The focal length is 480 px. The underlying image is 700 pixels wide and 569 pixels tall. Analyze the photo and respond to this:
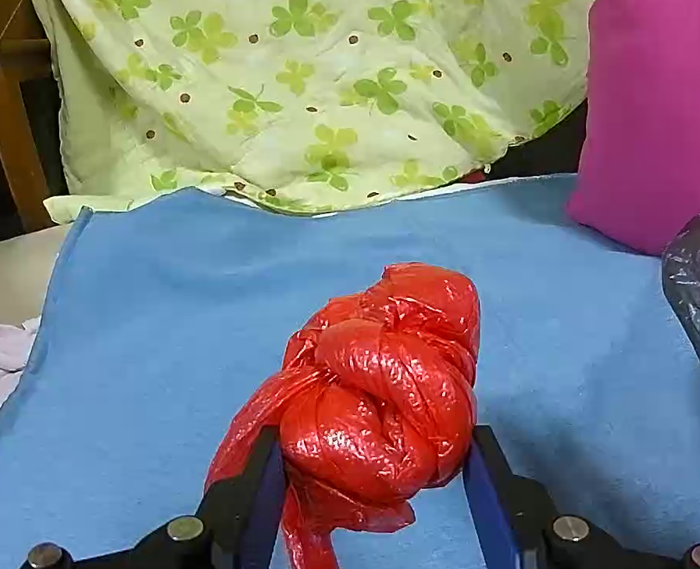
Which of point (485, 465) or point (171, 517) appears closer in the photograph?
point (485, 465)

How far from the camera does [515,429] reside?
298 mm

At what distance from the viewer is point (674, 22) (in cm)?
34.4

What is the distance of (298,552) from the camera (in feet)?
0.359

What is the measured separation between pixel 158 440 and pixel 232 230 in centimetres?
33.6

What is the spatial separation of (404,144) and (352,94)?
149mm

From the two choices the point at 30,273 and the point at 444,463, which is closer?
the point at 444,463

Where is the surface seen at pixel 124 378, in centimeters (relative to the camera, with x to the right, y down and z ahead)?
(-22.8, 9.1, 43.8)

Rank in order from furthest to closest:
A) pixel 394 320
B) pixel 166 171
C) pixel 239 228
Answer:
pixel 166 171
pixel 239 228
pixel 394 320

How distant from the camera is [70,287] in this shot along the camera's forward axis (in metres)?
0.562

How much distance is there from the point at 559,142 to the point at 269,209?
1.763 ft

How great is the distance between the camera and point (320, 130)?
0.835 m

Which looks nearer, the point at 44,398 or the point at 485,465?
the point at 485,465

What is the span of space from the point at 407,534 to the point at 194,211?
51.8 cm

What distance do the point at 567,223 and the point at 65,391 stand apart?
2.078 ft

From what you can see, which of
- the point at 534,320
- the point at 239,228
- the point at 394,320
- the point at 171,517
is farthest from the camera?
the point at 239,228

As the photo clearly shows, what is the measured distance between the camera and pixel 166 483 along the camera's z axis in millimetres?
315

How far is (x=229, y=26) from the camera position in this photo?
837 mm

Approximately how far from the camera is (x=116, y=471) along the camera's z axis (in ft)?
1.086

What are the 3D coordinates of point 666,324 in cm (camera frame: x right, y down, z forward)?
(28.0, 3.2, 35.8)

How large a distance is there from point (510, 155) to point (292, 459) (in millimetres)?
866

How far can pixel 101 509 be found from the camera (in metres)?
0.298

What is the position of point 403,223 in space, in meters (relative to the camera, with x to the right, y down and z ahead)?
(0.070, -0.080, 0.626)
